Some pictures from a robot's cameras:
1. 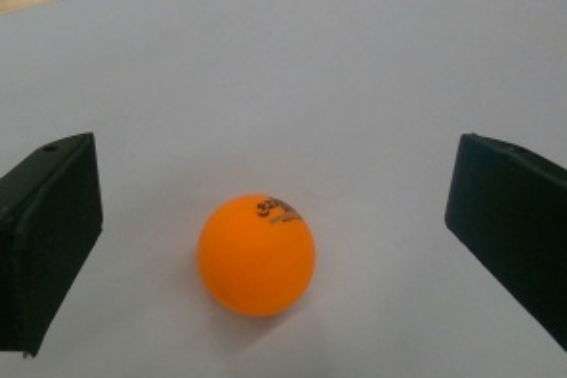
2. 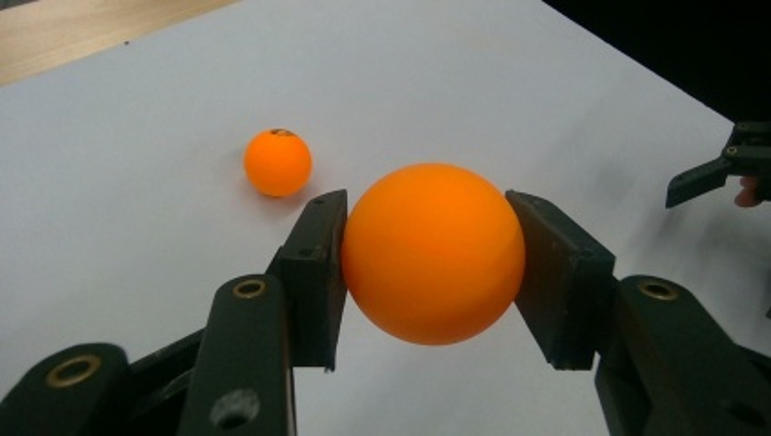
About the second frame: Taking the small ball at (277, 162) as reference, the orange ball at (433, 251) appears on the right side in the photo.
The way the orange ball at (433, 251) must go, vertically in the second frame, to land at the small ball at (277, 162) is up.
